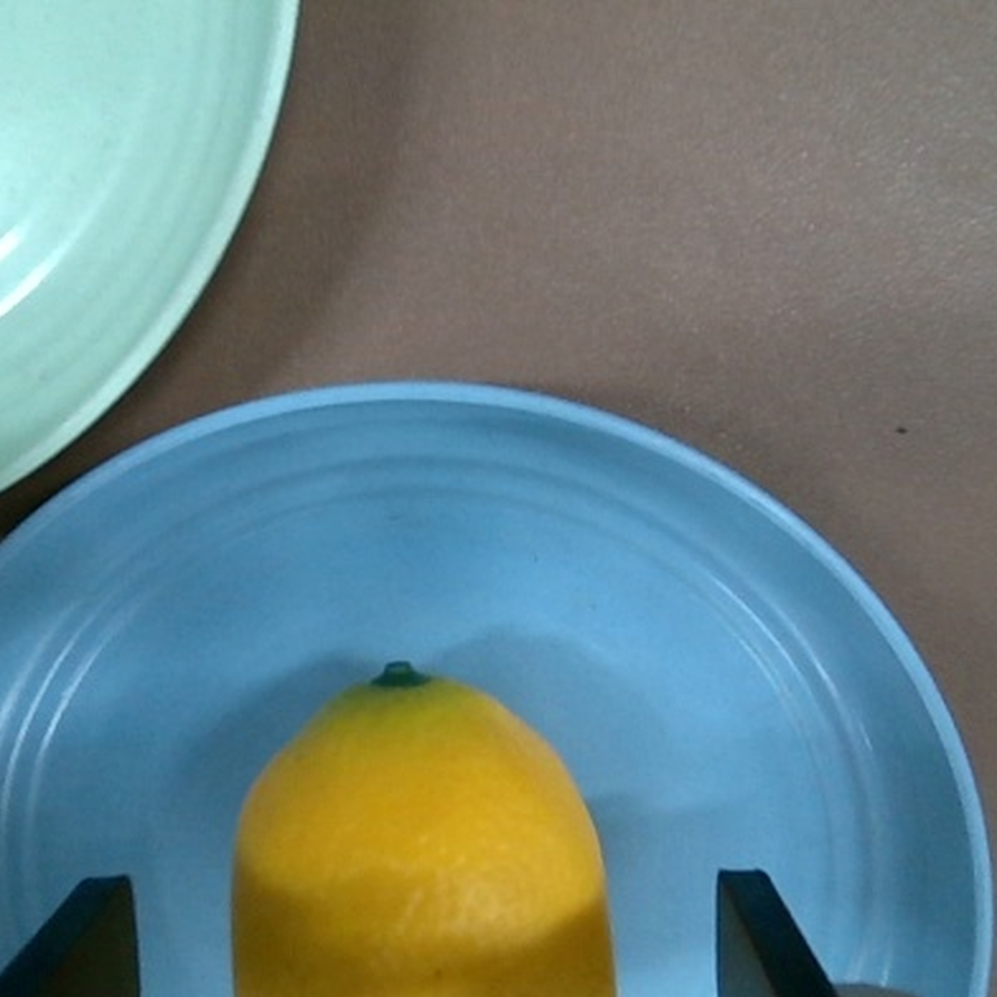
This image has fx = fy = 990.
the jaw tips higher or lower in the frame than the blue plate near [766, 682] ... lower
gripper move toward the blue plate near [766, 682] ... right: 59 mm, then up: 33 mm, then forward: 10 mm
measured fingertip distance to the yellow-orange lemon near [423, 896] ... 28 mm
